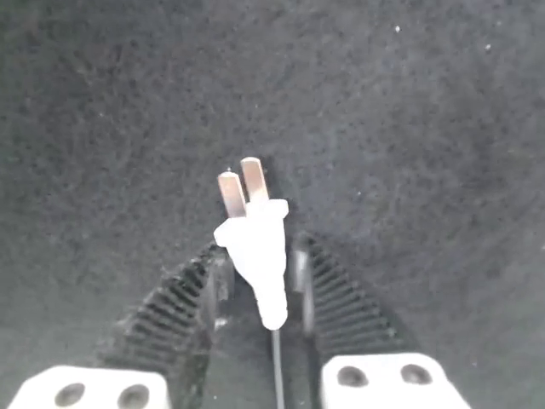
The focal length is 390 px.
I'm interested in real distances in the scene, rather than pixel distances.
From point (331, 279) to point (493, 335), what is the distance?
3.30 inches

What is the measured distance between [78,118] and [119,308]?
63 millimetres

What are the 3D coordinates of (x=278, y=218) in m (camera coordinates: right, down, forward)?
(0.003, 0.006, 0.115)

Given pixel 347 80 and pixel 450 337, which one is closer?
pixel 347 80

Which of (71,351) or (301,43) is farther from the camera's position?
(71,351)

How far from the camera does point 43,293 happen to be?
12.6cm

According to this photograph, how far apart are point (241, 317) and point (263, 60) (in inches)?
3.32

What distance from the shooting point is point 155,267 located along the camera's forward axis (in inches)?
4.97

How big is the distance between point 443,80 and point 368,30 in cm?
2.7

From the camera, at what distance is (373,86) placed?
0.113 meters

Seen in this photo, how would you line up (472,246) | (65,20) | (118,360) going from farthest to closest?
(472,246), (65,20), (118,360)

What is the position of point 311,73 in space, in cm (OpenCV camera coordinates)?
(1.2, -3.6, 11.0)

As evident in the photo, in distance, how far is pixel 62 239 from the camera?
121 millimetres

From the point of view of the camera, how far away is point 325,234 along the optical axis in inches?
4.99

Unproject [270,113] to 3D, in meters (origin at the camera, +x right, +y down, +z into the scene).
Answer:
(0.001, -0.025, 0.113)

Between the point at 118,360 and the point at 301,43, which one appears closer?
the point at 118,360

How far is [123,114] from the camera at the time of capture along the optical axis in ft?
0.361

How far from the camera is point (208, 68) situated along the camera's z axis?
10.8 centimetres

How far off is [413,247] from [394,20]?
0.071m

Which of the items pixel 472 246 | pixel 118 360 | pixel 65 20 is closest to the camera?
pixel 118 360

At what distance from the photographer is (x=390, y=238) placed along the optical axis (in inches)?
5.06

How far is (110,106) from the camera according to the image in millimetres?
109

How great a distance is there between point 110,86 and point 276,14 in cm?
5.0
